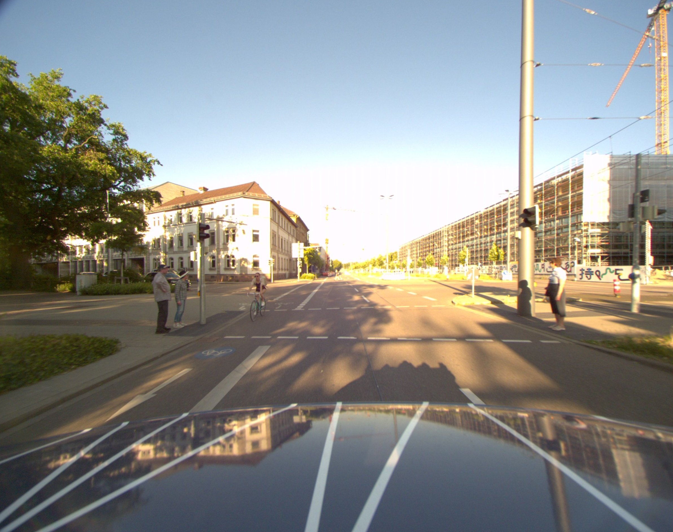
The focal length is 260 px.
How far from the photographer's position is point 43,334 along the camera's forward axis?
6.92m

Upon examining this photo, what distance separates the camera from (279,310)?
37.3 feet

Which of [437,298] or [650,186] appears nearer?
[437,298]

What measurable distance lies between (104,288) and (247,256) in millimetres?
19741

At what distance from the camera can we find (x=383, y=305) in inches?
459

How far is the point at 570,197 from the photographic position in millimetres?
47764

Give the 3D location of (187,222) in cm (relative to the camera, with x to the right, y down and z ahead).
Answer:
(-2412, -702, 4186)

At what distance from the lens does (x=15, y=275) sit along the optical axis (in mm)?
22553

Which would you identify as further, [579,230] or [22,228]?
[579,230]

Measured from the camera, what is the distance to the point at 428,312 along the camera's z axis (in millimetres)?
9447

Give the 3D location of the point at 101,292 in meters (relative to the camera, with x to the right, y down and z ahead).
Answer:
(-15.04, 1.72, 16.51)

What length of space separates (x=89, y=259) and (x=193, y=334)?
6954 centimetres

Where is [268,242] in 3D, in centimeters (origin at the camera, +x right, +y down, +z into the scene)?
(-1003, -333, 3775)

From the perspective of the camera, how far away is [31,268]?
77.1 feet

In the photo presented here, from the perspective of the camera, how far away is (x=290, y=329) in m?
7.49

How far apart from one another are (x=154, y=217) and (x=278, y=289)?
125 feet

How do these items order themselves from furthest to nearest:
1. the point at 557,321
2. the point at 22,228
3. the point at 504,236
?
the point at 504,236 > the point at 22,228 > the point at 557,321

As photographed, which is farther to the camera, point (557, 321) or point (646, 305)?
point (646, 305)

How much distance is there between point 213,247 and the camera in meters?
39.2

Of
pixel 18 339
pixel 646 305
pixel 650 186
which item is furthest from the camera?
pixel 650 186

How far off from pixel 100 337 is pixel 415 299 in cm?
1215

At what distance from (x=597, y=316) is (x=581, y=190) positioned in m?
57.1

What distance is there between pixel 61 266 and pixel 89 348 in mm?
83371
